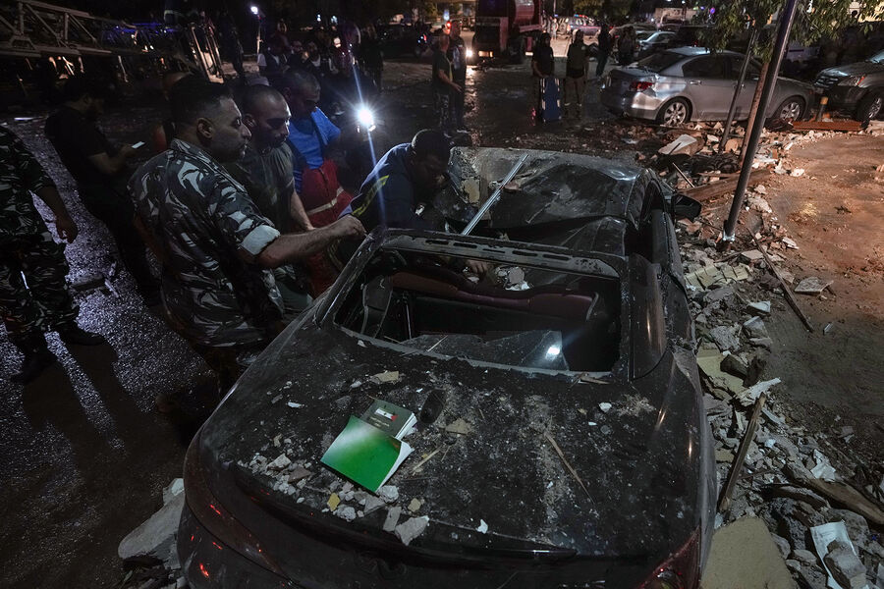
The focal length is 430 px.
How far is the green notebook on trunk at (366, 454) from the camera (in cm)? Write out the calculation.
Opposite edges: (335, 438), (395, 472)
Physical size ≈ 22.7 cm
Size in pixels = sqrt((395 - 335)^2 + (472 - 438)^2) = 69 px
Depth = focal length * physical size / size in pixels = 430 * 22.7 / 69 = 141.5 cm
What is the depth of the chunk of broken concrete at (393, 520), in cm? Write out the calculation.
Opposite edges: (397, 506), (387, 532)
Physical size ≈ 8.0 cm
Size in pixels = sqrt((397 - 387)^2 + (532 - 506)^2) = 28 px
Depth = focal length * physical size / size in pixels = 430 * 8.0 / 28 = 122.9 cm
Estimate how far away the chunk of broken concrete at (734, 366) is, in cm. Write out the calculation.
Opposite edges: (720, 361), (748, 372)
Physical size ≈ 21.1 cm
Size in pixels = sqrt((748 - 720)^2 + (372 - 361)^2) = 30 px
Depth = focal length * physical size / size in pixels = 430 * 21.1 / 30 = 302.4 cm
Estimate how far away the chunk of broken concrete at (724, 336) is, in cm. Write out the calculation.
Opposite edges: (709, 332), (739, 332)
Physical size ≈ 23.9 cm
Size in pixels = 739 - 709 = 30 px
Depth = focal length * physical size / size in pixels = 430 * 23.9 / 30 = 342.6 cm
